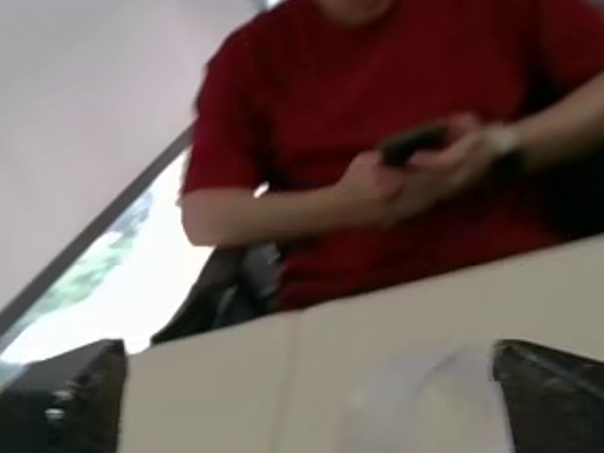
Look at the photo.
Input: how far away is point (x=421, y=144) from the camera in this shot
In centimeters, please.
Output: It's roughly 91.5 cm from the lens.
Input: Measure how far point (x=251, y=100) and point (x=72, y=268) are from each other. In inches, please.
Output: Just about 14.5 in.
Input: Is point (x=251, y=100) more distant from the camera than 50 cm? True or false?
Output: True
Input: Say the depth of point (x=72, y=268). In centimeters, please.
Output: Point (x=72, y=268) sits about 121.9 cm away.
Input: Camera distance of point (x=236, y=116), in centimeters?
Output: Depth: 113.2 cm.
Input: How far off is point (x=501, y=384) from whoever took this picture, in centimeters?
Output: It's roughly 10.2 cm from the lens.
